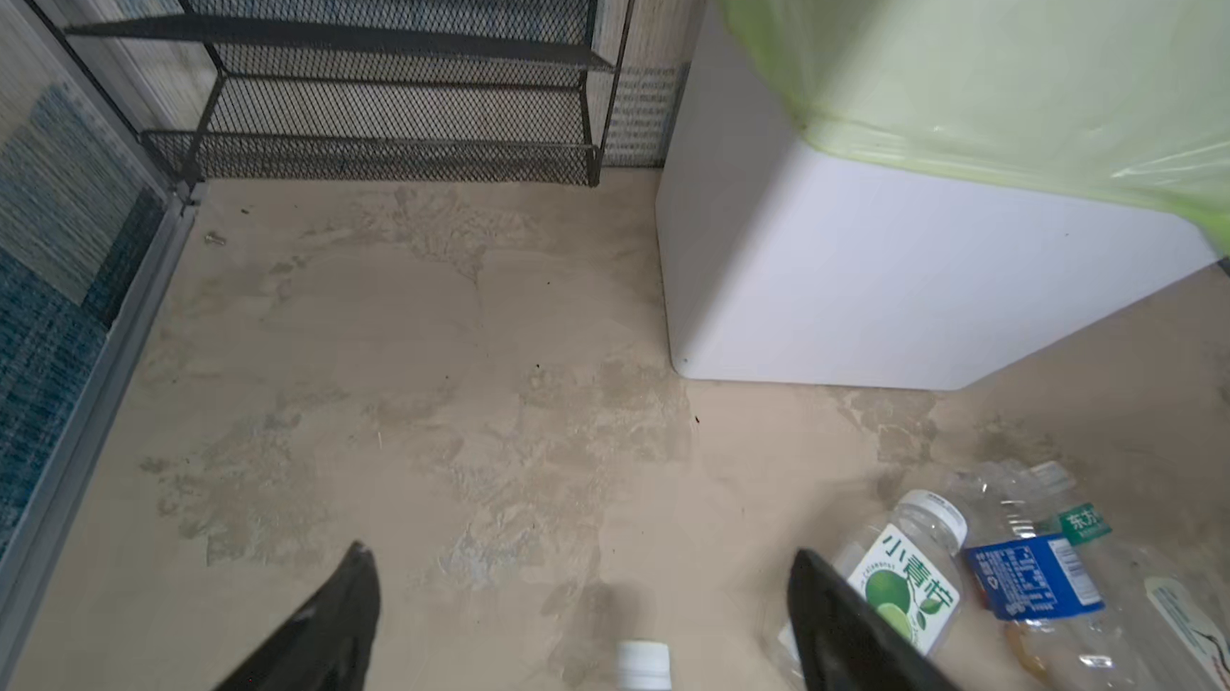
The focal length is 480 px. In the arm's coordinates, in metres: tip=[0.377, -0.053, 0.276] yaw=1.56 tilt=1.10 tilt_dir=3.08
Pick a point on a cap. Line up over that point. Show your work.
Cap: at (924, 500)
Where the gripper would land: (538, 640)
Offset right in the image ≈ 0.264 m
Offset up in the image ≈ 0.072 m
Image right, in the arm's axes = (cos(yaw), sin(yaw)) = (cos(1.56), sin(1.56)) = (0.011, 1.000)
Image up, in the arm's axes = (-sin(yaw), cos(yaw)) = (-1.000, 0.011)
Move = offset right · image right + offset up · image up = 0.264 · (0.011, 1.000) + 0.072 · (-1.000, 0.011) = (-0.069, 0.265) m
New position = tip + move = (0.377, -0.053) + (-0.069, 0.265) = (0.308, 0.212) m
Distance to move = √((-0.069)² + 0.265²) = 0.274 m
Lined up before the move (within 0.02 m)? 0.274 ≥ 0.02, so no
